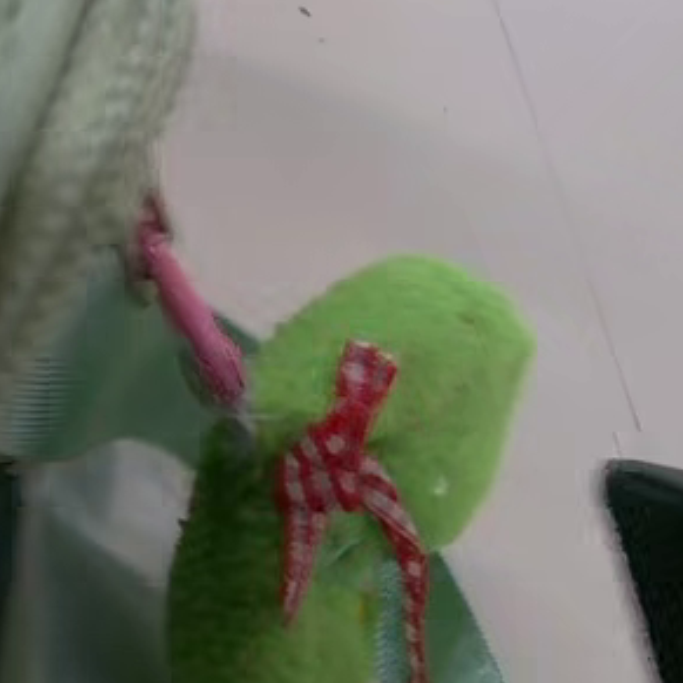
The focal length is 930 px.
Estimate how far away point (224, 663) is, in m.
0.114
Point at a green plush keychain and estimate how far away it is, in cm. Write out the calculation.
Location: (360, 465)
Edges: (198, 478), (450, 540)
Size in the image = √((450 - 198)² + (540 - 478)²) = 260 px
Real size ≈ 3.2 cm
Depth = focal length · real size / size in the image = 930 · 3.2 / 260 = 11.4 cm
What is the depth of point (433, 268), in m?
0.114
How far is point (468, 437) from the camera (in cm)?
11.1
